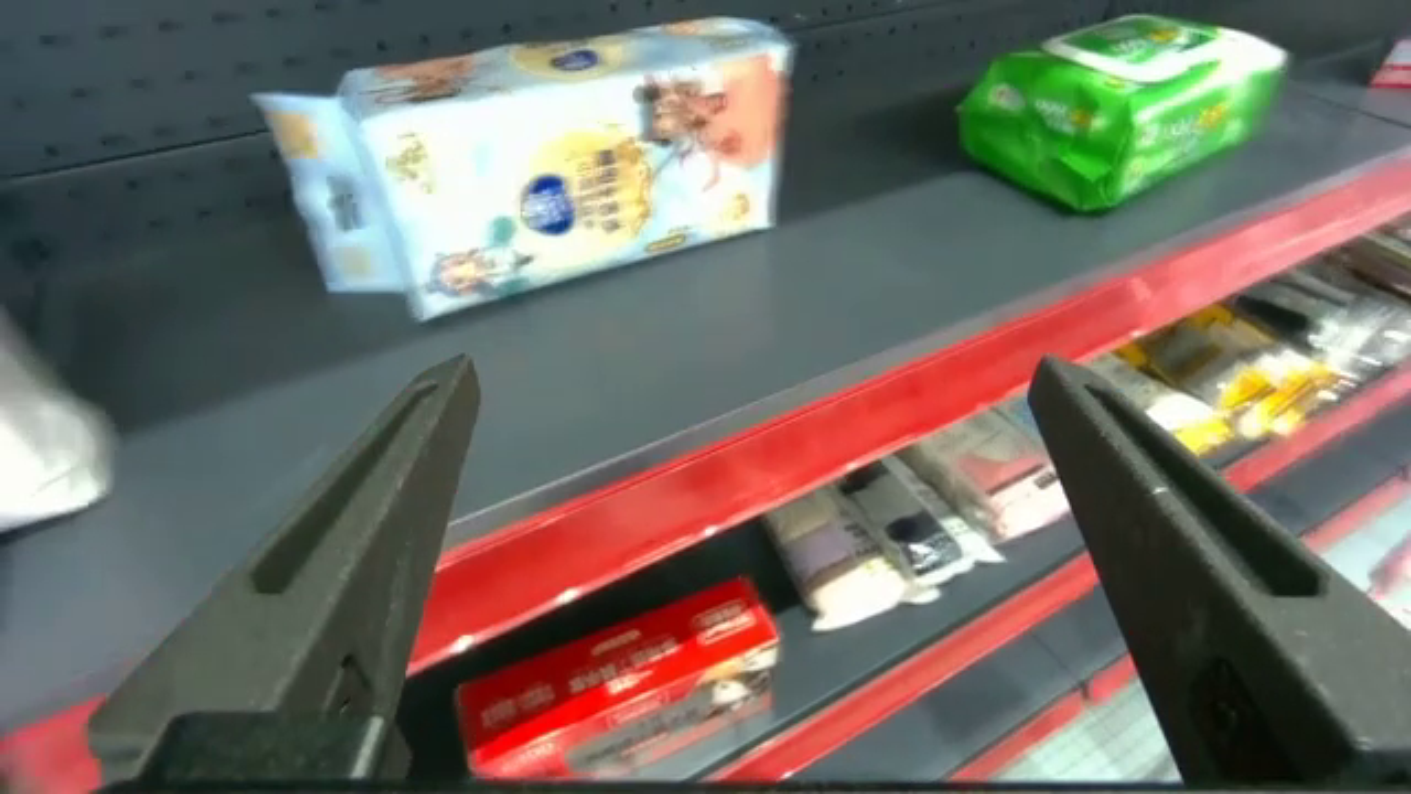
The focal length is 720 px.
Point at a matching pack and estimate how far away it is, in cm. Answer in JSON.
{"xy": [530, 166], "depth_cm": 34.3}
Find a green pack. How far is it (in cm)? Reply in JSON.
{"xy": [1123, 100], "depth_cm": 41.3}
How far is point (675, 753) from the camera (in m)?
0.627
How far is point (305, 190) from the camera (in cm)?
37.0
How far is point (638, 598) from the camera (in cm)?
73.6
